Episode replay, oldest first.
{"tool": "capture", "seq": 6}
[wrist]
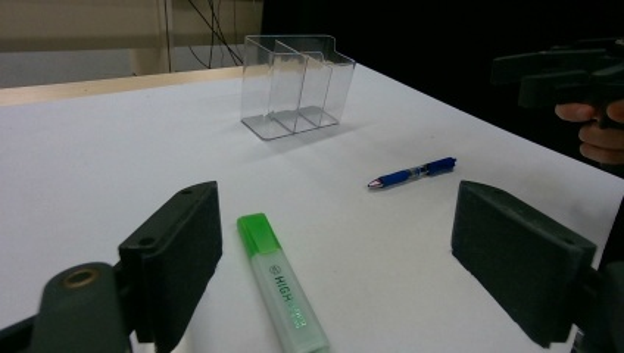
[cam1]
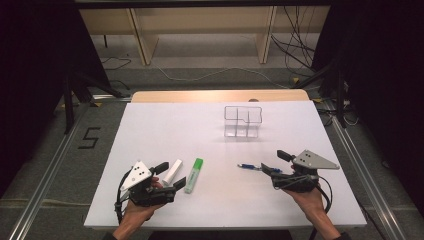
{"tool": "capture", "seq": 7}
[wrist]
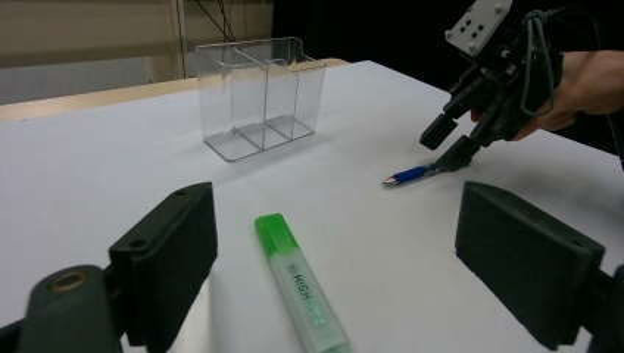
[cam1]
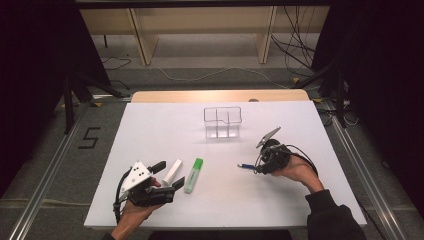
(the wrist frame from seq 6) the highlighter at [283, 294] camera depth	20.2 cm
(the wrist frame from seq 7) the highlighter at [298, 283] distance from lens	21.0 cm
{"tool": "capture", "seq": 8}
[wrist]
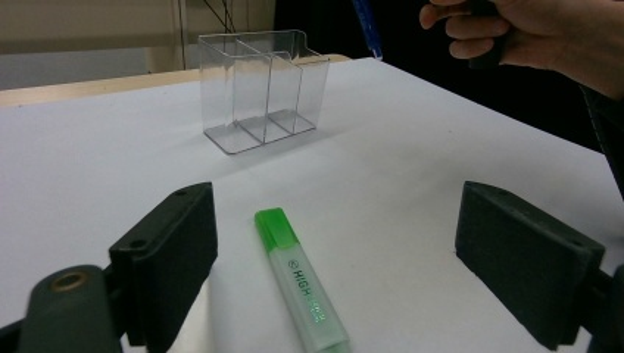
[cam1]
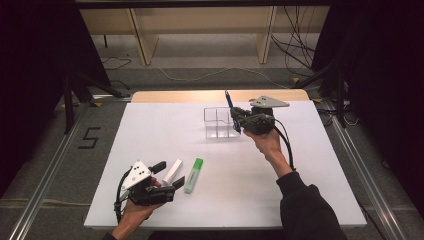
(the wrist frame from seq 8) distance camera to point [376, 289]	22.6 cm
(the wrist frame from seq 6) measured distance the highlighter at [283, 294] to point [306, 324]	2.4 cm
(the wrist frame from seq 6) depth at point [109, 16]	145.4 cm
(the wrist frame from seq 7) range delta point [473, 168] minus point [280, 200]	9.1 cm
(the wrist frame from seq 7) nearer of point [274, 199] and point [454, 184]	Point [274, 199]
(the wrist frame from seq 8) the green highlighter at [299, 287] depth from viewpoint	20.2 cm
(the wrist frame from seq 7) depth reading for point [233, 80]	28.0 cm
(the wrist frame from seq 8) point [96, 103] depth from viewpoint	36.8 cm
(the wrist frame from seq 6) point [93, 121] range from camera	34.2 cm
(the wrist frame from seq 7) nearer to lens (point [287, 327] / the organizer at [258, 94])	Point [287, 327]
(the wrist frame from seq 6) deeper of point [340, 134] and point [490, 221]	Point [340, 134]
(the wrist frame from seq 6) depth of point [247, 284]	21.9 cm
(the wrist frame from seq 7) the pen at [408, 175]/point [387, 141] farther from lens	Point [387, 141]
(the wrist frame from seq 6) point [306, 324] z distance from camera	18.8 cm
